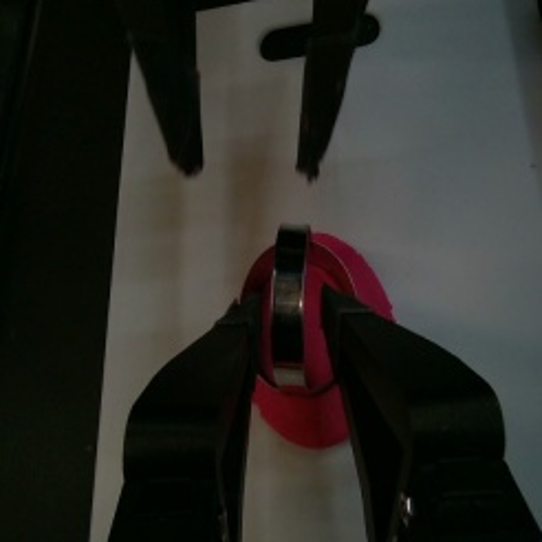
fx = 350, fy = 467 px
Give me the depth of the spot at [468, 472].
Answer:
6.9 centimetres
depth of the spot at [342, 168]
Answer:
21.1 centimetres
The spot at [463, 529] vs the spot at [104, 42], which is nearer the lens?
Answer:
the spot at [463, 529]
